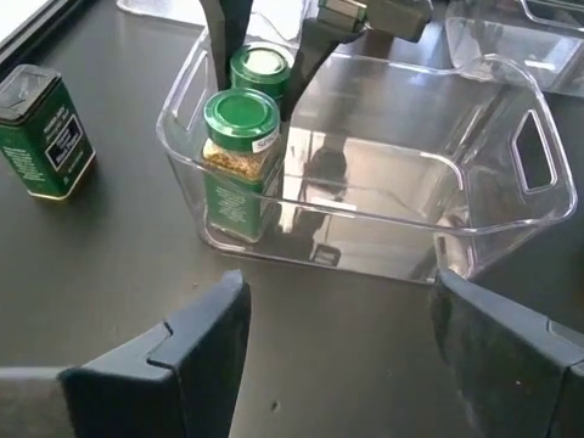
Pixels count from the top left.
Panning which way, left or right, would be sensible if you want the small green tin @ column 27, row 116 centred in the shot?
Left
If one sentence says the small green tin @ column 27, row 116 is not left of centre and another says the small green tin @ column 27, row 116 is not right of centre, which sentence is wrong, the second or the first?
The first
